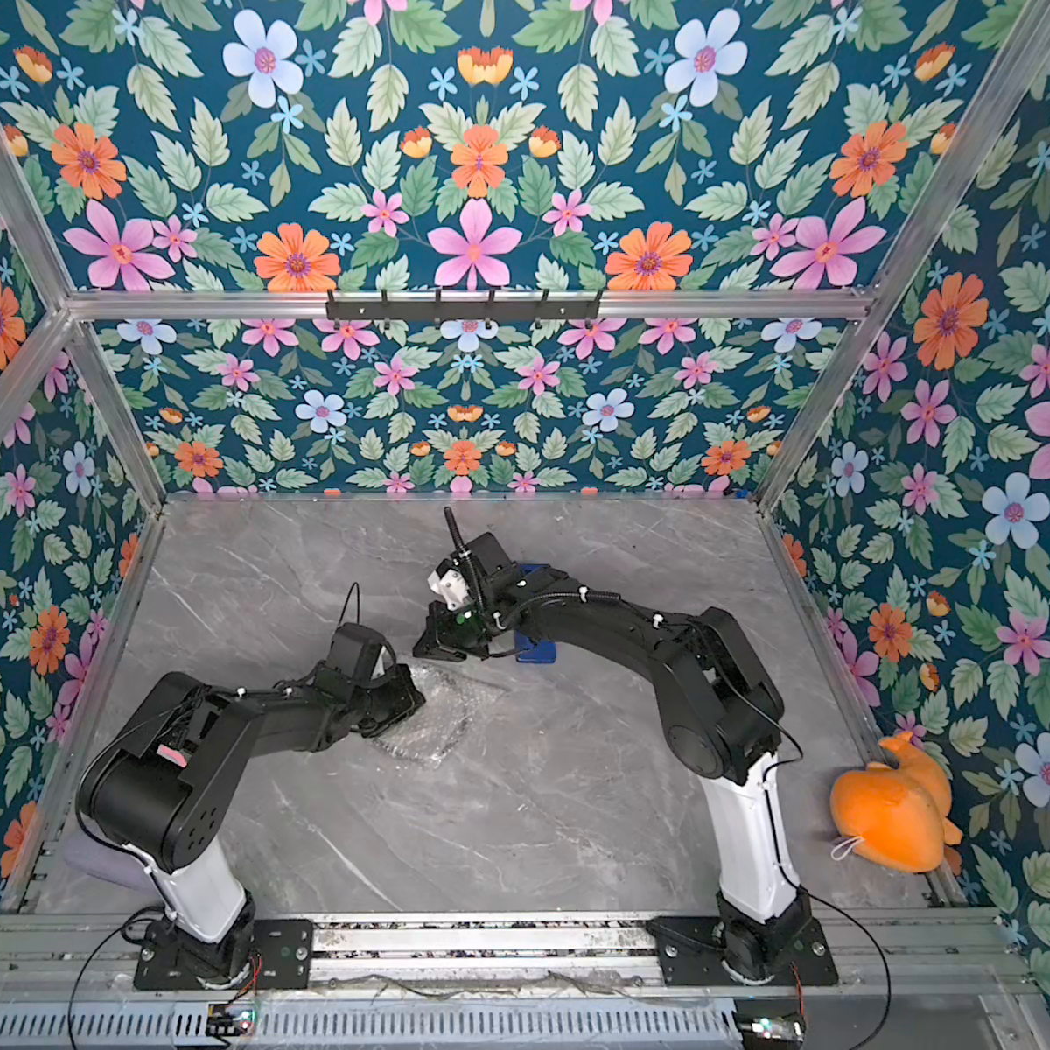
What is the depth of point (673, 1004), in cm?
71.9
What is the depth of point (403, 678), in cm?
85.6
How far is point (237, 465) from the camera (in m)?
1.209
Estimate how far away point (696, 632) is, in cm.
59.0
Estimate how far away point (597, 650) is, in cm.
65.7
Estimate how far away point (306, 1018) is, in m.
0.714
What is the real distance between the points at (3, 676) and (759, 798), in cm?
90.6
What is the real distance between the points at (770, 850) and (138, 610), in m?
0.949
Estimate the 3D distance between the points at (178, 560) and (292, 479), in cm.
25.8
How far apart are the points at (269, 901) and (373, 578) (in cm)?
50.9
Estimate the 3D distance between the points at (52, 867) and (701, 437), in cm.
120.9
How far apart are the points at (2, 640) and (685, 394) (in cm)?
110.7
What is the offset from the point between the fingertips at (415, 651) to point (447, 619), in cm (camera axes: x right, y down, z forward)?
4.6, -5.5, -7.3
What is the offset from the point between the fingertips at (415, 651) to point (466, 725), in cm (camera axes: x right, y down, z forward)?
7.5, 10.3, -2.6
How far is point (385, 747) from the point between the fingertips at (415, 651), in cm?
14.2
